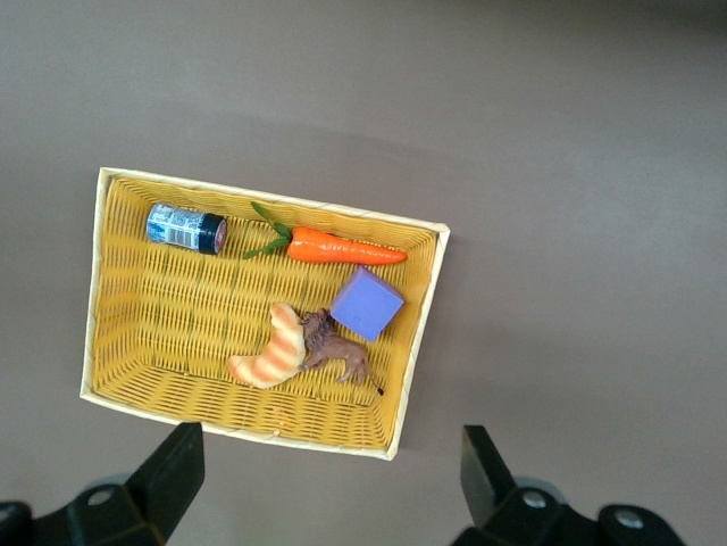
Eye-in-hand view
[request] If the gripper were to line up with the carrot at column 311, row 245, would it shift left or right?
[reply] Hmm, left.
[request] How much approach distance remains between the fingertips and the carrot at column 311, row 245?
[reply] About 36.8 cm, forward only.
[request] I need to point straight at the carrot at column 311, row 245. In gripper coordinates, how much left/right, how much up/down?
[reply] Move 5.1 cm left and 5.3 cm up.
